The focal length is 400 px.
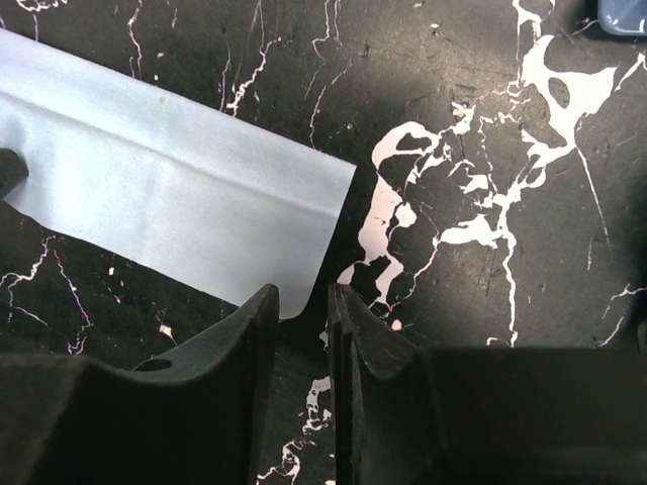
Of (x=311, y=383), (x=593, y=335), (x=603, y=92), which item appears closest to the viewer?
(x=603, y=92)

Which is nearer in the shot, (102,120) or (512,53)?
(512,53)

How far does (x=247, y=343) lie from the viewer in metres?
0.09

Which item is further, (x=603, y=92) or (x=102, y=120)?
(x=102, y=120)

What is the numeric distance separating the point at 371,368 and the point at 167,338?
5.21 inches

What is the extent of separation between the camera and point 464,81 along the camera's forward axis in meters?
0.12

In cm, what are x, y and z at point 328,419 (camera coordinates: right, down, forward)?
(0.2, 7.5, 17.2)

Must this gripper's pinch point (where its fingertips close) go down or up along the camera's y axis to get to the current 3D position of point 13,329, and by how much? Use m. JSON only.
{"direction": "down", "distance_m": 0.023}

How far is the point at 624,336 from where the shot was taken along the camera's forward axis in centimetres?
13.9

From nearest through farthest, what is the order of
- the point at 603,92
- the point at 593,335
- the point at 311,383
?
the point at 603,92, the point at 593,335, the point at 311,383

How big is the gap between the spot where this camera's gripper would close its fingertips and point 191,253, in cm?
4.7

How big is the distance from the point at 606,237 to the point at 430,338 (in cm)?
6.9

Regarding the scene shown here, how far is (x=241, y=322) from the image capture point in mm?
101

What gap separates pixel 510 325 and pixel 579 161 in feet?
0.20

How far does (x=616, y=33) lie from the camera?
10.5cm

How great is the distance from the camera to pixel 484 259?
13.9 centimetres

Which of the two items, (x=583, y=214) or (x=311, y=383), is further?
(x=311, y=383)

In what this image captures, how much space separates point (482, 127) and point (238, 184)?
8.5 cm

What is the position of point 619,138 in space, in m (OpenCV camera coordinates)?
(0.090, -0.033, 0.121)

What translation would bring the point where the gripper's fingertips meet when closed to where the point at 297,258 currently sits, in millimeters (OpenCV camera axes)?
(-2, -12, 1)

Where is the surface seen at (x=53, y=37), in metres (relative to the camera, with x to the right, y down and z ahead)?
(-0.097, -0.074, 0.140)

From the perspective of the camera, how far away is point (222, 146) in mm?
142

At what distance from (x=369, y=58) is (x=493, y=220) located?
0.221ft

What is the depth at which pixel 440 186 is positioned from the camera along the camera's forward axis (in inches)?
5.27

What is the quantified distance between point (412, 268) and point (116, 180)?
118 millimetres

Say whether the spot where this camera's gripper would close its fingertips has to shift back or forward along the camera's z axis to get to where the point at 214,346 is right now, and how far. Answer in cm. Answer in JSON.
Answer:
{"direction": "back", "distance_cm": 6.3}

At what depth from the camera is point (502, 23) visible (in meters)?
0.12
